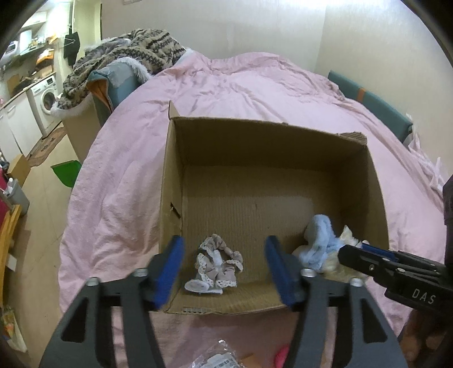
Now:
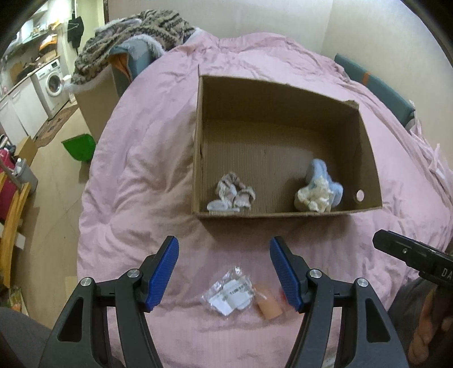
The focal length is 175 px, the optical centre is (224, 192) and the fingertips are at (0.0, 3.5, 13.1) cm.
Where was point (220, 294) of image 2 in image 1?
[205, 367]
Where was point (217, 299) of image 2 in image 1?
out of view
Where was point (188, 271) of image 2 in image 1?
[170, 346]
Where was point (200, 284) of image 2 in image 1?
[183, 358]
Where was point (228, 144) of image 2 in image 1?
[212, 196]
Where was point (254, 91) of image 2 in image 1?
[239, 132]
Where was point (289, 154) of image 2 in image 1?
[285, 205]
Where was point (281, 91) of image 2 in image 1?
[274, 132]
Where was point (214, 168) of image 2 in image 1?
[196, 229]
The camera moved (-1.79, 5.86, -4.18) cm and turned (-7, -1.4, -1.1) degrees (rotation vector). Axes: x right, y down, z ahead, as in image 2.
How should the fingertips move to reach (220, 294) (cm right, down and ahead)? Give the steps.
In image 1: (205, 367)
Lens distortion: too large to triangulate
Depth ≈ 18.9 cm
Right of the camera ≈ -0.4 cm
Down from the camera ≈ 12.5 cm
From the fingertips = (right, down, depth) - fingertips = (-0.4, 12.5, 18.9) - (0.0, 3.5, 13.1) = (-0.4, 9.0, 5.8) cm
Between the fingers? no
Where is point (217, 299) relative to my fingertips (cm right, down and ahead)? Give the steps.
In image 1: out of view, so can't triangulate
Depth ≈ 18.3 cm
Right of the camera ≈ -0.8 cm
Down from the camera ≈ 12.9 cm
From the fingertips = (right, down, depth) - fingertips = (-0.8, 12.9, 18.3) - (0.0, 3.5, 13.1) = (-0.8, 9.4, 5.2) cm
Between the fingers? no
